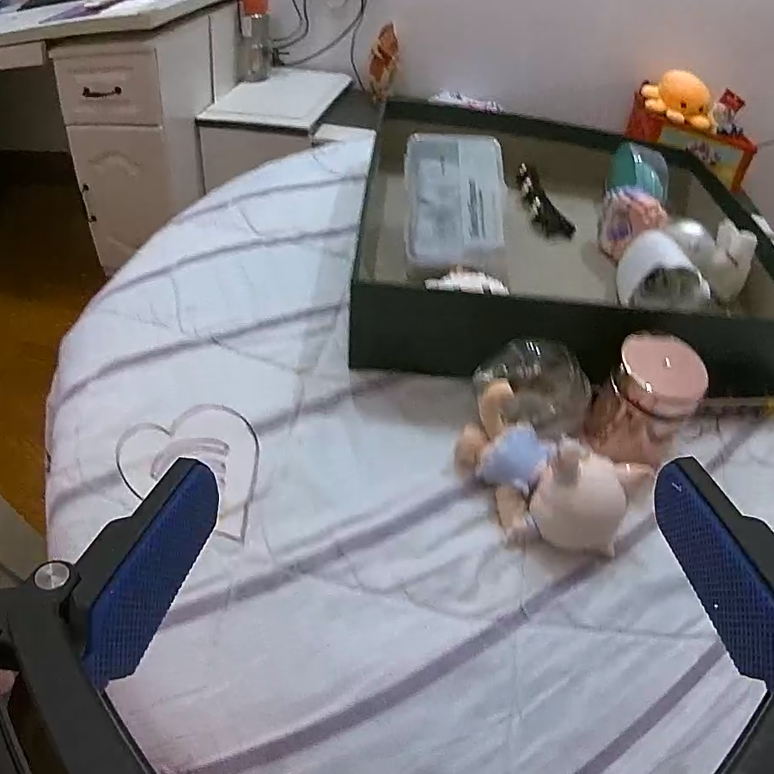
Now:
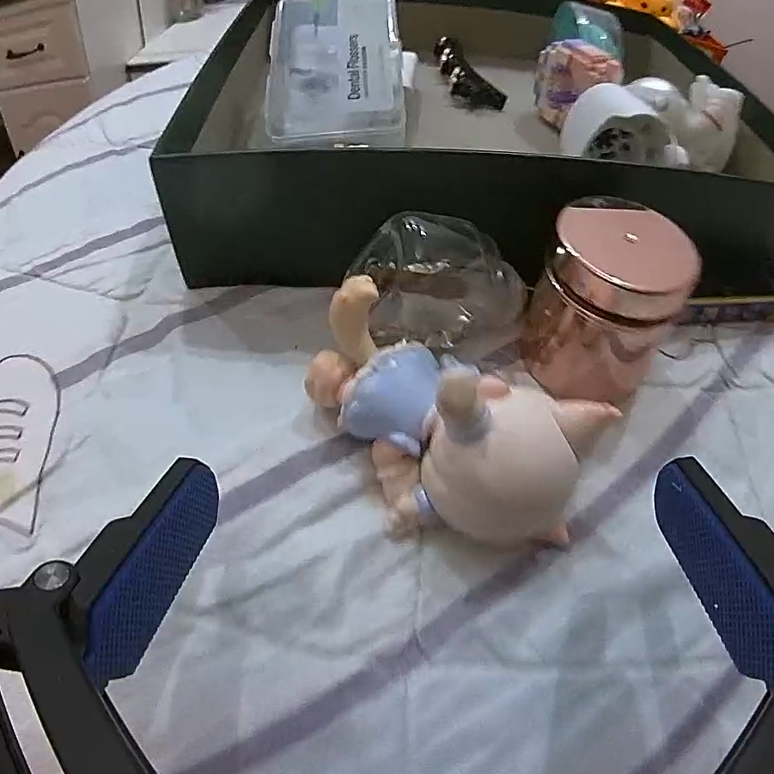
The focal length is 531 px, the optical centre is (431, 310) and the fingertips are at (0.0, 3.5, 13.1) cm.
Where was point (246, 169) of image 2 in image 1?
[419, 299]
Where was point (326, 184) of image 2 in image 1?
[470, 314]
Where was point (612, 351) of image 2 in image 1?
[647, 435]
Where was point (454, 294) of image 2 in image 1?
[547, 392]
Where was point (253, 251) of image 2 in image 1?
[409, 350]
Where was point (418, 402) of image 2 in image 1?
[529, 461]
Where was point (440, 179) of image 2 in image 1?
[546, 315]
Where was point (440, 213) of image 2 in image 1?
[546, 338]
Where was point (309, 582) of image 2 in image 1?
[455, 573]
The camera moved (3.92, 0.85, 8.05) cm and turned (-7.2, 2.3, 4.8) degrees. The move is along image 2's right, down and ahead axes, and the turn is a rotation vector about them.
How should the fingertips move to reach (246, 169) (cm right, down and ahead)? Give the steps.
In image 1: (419, 299)
Lens distortion: too large to triangulate
Depth: about 14.4 cm
Right of the camera: about -5.4 cm
Down from the camera: about -4.1 cm
Offset = (right, down, depth) - fingertips = (-5.4, -4.1, 14.4) - (0.0, 3.5, 13.1) = (-5.4, -7.6, 1.3) cm
Would closing now pinch that exact spot? no
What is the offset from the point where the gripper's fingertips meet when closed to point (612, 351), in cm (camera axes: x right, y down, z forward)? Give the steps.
In image 1: (647, 435)
Lens distortion: too large to triangulate
Depth: about 14.5 cm
Right of the camera: about 5.2 cm
Down from the camera: about 1.2 cm
Offset = (right, down, depth) - fingertips = (5.2, 1.2, 14.5) - (0.0, 3.5, 13.1) = (5.2, -2.3, 1.4) cm
Would closing now pinch that exact spot? no
